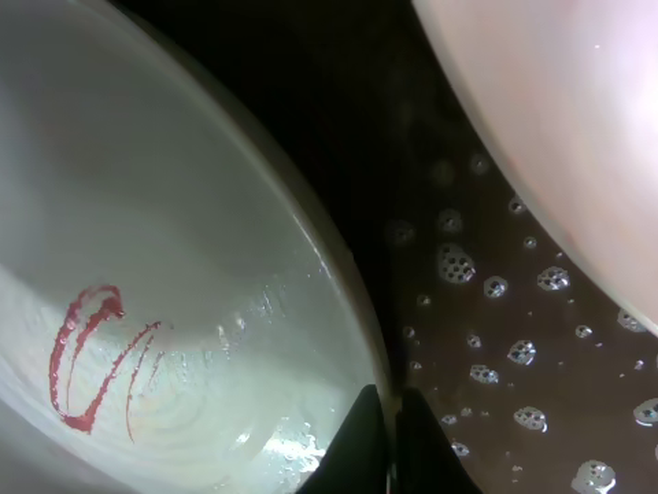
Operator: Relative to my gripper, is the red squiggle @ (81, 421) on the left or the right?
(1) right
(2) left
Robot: 2
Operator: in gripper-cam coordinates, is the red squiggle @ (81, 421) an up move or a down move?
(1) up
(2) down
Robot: 2
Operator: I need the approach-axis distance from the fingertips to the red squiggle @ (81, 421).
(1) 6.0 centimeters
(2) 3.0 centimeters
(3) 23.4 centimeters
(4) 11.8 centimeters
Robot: 2
